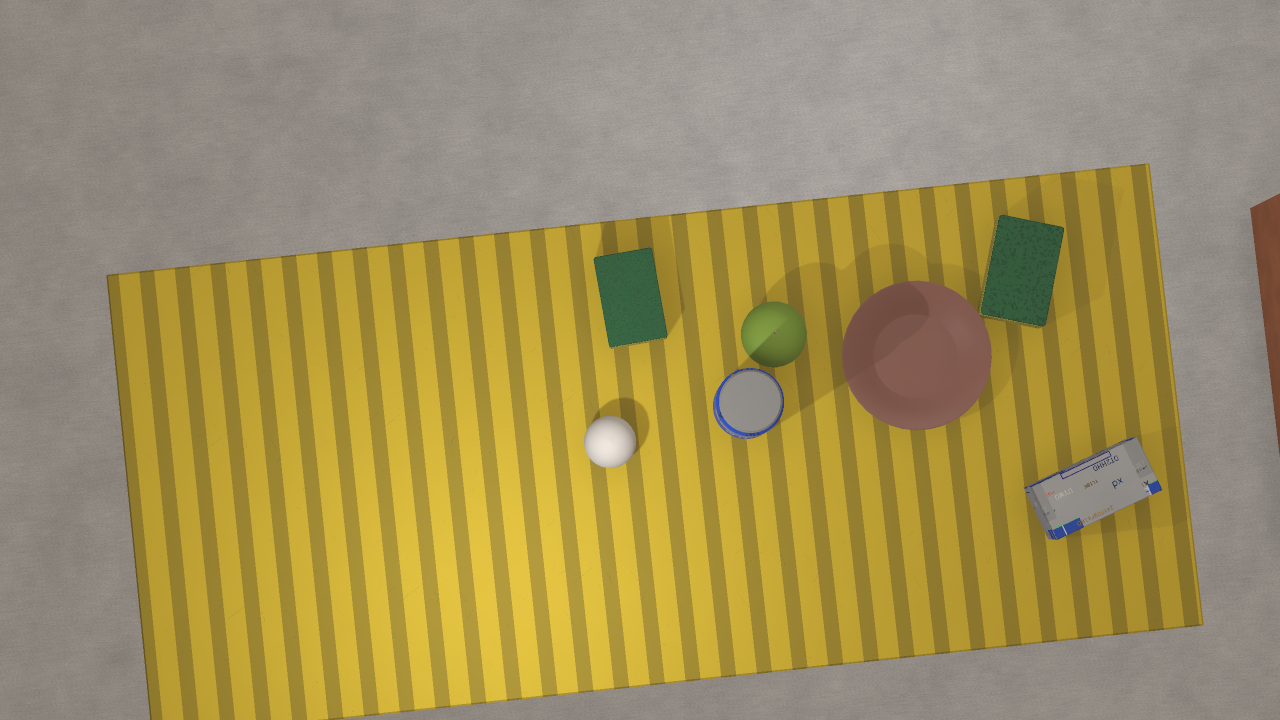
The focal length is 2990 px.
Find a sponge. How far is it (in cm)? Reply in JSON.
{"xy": [1020, 271], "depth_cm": 323.9}
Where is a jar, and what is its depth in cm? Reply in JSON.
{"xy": [748, 403], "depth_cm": 312.7}
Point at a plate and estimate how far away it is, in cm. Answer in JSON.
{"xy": [916, 355], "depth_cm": 327.0}
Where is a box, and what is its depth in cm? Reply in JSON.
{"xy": [1093, 488], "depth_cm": 319.5}
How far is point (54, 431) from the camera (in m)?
4.145
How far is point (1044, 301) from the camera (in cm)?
323.7
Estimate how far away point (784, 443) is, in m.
3.269
